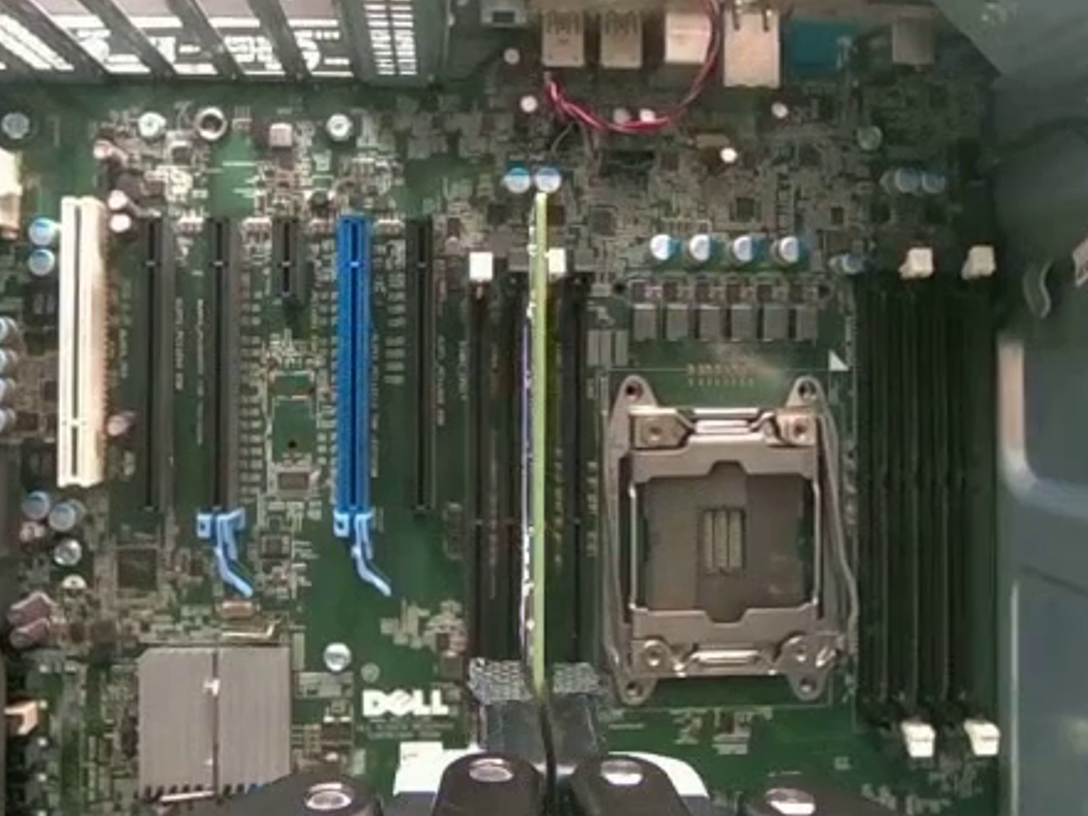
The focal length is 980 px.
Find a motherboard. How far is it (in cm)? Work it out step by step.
Pixel: (344, 270)
Endpoints: (25, 471), (877, 444)
Apparent span = √((877 - 25)² + (471 - 444)²) = 852 px
Physical span ≈ 26.6 cm
Distance = focal length × physical span / apparent span = 980 × 26.6 / 852 = 30.6 cm
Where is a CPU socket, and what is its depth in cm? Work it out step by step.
Pixel: (723, 589)
Endpoints: (718, 409), (725, 676)
Apparent span = √((725 - 718)² + (676 - 409)²) = 267 px
Physical span ≈ 8.4 cm
Distance = focal length × physical span / apparent span = 980 × 8.4 / 267 = 30.8 cm
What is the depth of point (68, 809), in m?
0.296
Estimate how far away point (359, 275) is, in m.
0.298
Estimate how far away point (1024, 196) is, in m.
0.302
